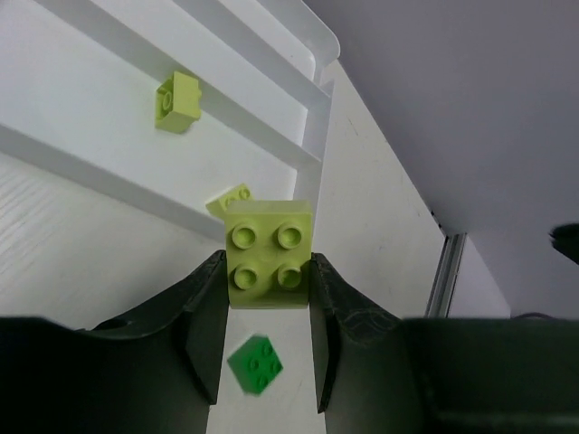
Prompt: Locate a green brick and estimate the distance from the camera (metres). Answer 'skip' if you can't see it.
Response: (254, 363), 0.269 metres

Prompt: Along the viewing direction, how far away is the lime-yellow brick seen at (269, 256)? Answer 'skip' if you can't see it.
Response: Roughly 0.134 metres

